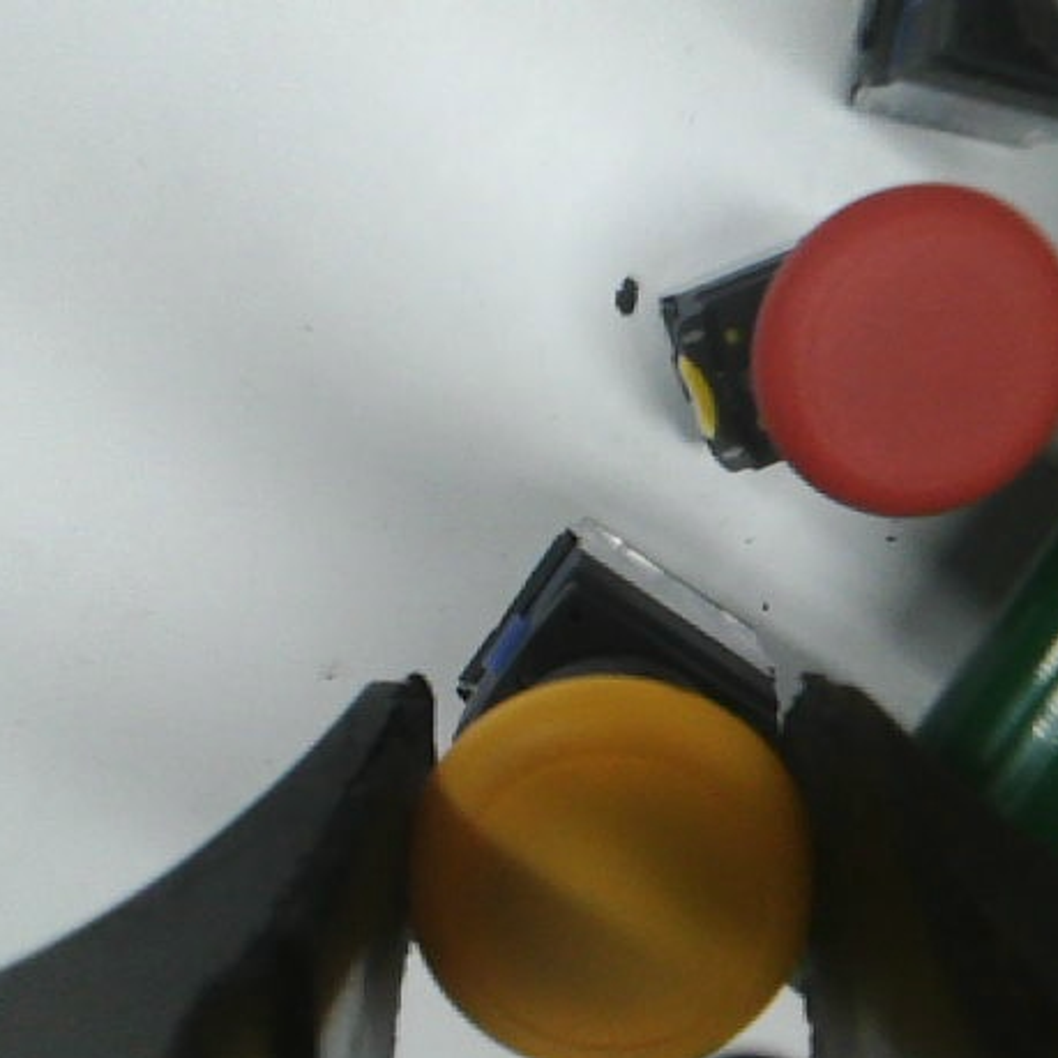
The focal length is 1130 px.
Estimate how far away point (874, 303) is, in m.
0.127
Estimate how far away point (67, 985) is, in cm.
6.6
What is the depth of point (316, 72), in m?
0.186
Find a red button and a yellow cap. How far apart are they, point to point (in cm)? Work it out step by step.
Red button: pixel (918, 323), depth ≈ 12.8 cm
Yellow cap: pixel (611, 830), depth ≈ 10.5 cm
Offset in the image plane ≈ 6.1 cm
Depth offset = 12.8 − 10.5 = 2.3 cm
Total distance = √(offset in the image plane² + depth offset²) = √(6.1² + 2.3²) = 6.5 cm
